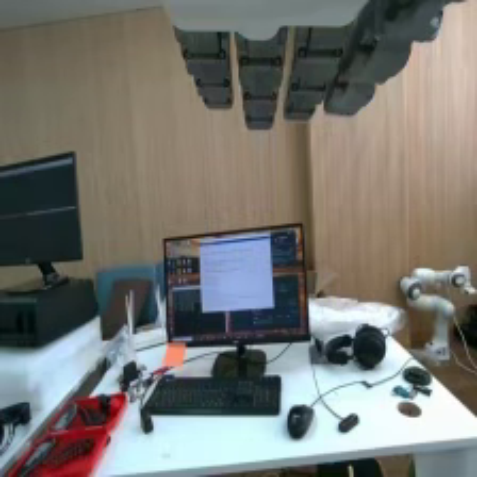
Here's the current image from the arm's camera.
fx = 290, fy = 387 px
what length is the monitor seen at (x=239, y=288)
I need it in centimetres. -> 53.1 cm
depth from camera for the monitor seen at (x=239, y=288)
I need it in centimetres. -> 109.6 cm
